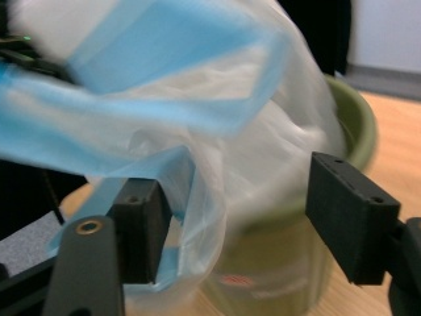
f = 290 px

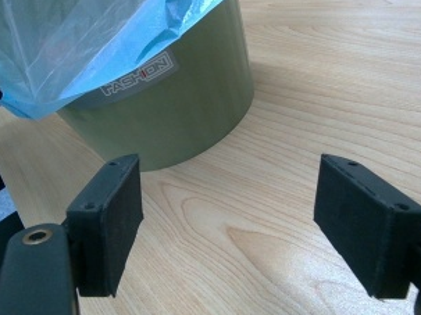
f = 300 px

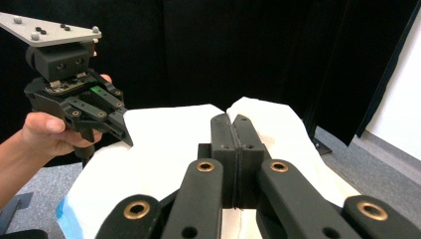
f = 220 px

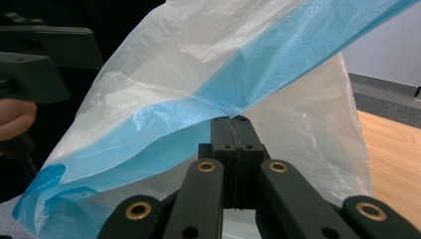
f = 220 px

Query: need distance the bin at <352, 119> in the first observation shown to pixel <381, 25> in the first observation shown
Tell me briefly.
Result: roughly 1792 millimetres
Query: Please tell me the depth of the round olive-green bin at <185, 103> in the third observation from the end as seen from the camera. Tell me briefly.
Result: Its depth is about 208 millimetres.
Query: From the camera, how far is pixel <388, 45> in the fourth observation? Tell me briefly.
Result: The camera is 1407 millimetres from pixel <388, 45> in the fourth observation.
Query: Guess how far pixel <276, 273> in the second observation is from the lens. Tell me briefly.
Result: Looks like 153 millimetres.
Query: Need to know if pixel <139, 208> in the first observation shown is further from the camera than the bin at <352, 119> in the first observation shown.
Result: no
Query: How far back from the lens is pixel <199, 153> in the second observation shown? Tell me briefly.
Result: Approximately 237 millimetres.
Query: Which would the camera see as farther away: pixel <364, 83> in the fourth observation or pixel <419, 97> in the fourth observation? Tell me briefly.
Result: The more distant is pixel <364, 83> in the fourth observation.
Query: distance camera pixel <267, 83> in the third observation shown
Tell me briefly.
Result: Looks like 1415 millimetres.
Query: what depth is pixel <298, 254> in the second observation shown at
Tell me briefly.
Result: About 156 millimetres.
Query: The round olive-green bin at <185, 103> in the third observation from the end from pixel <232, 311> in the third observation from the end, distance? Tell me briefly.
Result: About 131 millimetres, straight-line.
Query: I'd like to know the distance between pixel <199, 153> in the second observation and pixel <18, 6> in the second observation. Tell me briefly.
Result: Roughly 150 millimetres.
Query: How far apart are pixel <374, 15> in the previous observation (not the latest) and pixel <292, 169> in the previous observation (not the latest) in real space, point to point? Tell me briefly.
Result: Estimated: 1426 millimetres.
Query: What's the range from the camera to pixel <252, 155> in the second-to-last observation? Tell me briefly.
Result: I'd say 78 millimetres.
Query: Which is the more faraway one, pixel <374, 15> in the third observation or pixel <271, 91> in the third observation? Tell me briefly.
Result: My answer is pixel <271, 91> in the third observation.
